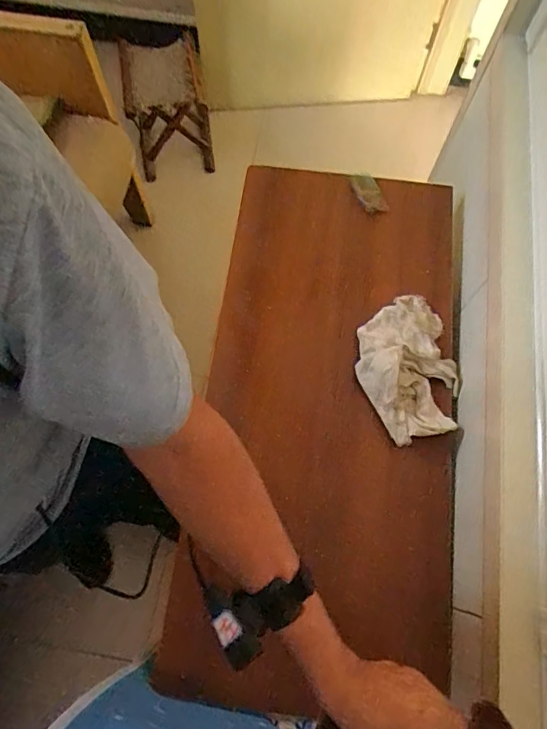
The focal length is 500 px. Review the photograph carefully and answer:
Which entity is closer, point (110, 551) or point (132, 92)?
point (110, 551)

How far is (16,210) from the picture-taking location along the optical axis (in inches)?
8.28

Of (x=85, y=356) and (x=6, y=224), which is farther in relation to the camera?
(x=85, y=356)

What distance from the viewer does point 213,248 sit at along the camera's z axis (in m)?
1.835

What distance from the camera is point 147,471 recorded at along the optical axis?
0.422 m

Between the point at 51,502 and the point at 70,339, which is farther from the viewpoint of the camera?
the point at 51,502

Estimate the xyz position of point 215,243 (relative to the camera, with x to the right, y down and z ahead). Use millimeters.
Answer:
(-213, -444, 1829)

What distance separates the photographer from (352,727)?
40.3 cm

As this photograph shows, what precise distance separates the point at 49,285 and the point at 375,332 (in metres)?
0.643

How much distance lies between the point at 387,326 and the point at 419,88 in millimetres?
1259

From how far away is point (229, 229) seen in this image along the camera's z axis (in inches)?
70.63

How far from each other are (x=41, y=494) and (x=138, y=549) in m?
0.674

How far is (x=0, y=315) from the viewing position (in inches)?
9.13

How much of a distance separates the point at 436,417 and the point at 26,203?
677mm

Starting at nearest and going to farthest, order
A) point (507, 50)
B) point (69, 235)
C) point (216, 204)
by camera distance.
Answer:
point (69, 235)
point (507, 50)
point (216, 204)

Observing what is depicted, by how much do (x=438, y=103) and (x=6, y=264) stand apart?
1.864m

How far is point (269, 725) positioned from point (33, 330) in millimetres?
623

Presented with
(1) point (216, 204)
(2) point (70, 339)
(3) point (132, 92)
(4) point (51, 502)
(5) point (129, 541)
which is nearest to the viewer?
(2) point (70, 339)

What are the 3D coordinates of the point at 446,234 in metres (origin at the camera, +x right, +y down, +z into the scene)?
(0.319, -0.239, 0.917)

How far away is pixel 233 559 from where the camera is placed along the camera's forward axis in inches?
17.00

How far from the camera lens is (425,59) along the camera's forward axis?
1608 mm

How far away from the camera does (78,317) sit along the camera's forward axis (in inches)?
10.34

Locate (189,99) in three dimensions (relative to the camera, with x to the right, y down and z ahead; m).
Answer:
(-0.279, -0.879, 1.653)
